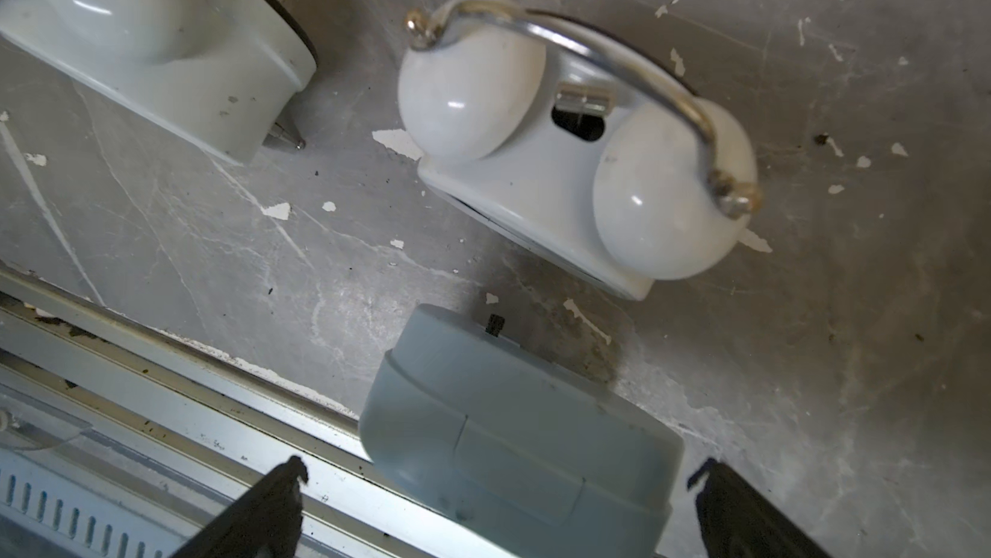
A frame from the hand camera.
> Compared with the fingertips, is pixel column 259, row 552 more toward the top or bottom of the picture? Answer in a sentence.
Pixel column 259, row 552 is closer to the bottom edge than the fingertips.
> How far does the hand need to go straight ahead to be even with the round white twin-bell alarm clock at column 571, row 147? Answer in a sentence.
In the gripper's forward direction, the gap from the tips to the round white twin-bell alarm clock at column 571, row 147 measures 3.0 centimetres.
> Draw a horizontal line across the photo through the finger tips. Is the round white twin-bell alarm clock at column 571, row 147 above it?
Yes.
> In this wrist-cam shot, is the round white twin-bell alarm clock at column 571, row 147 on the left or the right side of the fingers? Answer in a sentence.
From the hand's current position, the round white twin-bell alarm clock at column 571, row 147 is to the right.
